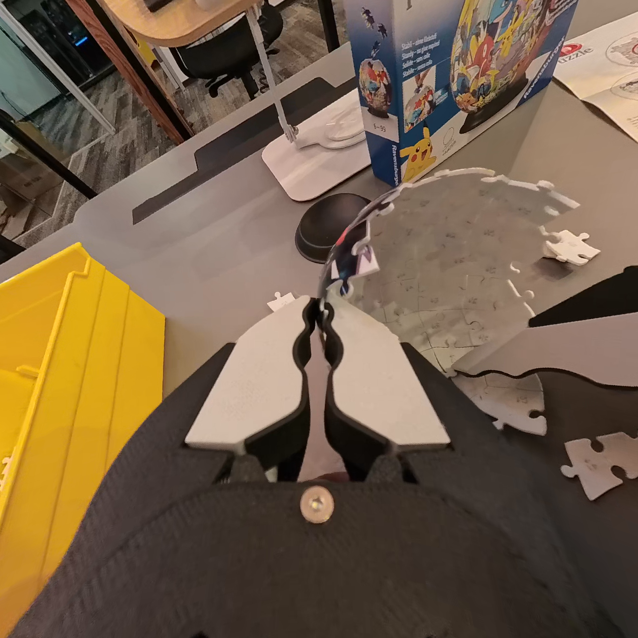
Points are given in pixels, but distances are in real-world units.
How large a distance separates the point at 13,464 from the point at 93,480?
45 millimetres

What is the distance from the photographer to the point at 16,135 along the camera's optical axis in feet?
3.787

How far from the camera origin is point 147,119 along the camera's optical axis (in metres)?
2.900

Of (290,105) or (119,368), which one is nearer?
(119,368)

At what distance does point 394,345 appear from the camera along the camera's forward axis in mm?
93

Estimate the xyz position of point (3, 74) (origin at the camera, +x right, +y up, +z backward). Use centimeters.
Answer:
(-454.7, 351.3, -385.3)

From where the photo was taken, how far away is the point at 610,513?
129 mm

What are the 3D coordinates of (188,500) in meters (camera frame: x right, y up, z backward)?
(-0.024, -0.034, -0.049)

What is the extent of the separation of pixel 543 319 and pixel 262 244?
26.3 cm

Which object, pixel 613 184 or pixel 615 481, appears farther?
pixel 613 184

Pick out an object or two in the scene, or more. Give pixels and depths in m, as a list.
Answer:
- black stand (321, 235): 0.264 m
- partly built puzzle ball (449, 276): 0.167 m
- puzzle box (449, 86): 0.218 m
- instruction sheet (614, 69): 0.256 m
- yellow bin (69, 345): 0.177 m

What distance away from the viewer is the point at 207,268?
1.037 feet

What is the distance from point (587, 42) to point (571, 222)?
25.3cm

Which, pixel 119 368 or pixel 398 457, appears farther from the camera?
pixel 119 368

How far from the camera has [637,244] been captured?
18.1 cm

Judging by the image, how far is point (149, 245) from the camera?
381 millimetres

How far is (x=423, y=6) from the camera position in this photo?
170 millimetres

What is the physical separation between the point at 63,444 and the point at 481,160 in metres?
0.392
